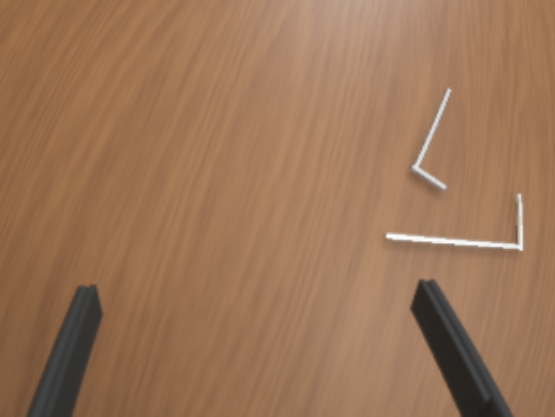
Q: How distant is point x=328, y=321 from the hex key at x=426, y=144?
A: 3.9 inches
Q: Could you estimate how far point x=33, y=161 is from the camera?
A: 7.0 inches
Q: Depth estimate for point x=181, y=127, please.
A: 7.6 inches
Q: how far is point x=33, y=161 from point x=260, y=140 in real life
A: 4.4 inches
